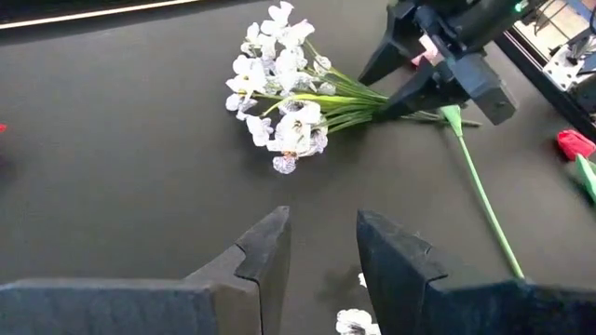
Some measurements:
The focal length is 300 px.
Q1. In the camera's picture, would you move the gripper up or down to point at the white-blossomed sprig at (326, 103)?
A1. Up

Q2. How far must you still advance to be level with the white-blossomed sprig at (326, 103)?
A2. 0.165 m

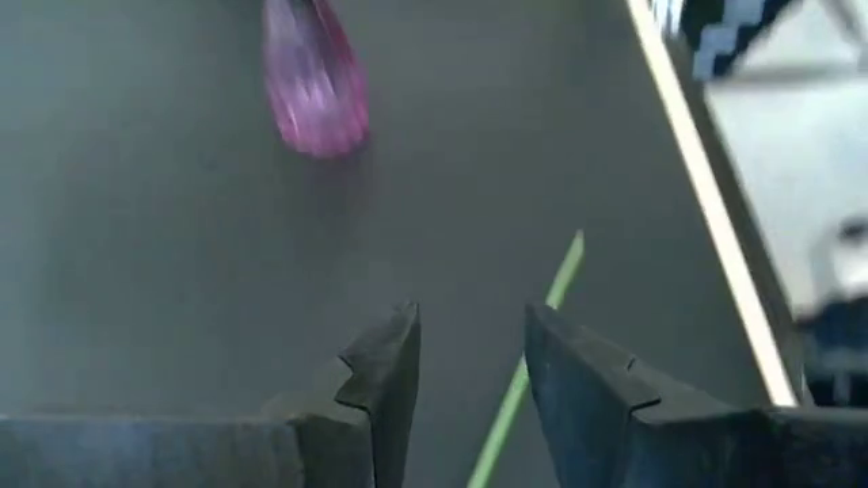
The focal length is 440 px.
Q3. In the camera's picture, would you move the gripper up or down to point at the purple vase at (315, 80)?
A3. Up

Q4. How far must you still advance to be level with the purple vase at (315, 80)?
A4. 0.201 m

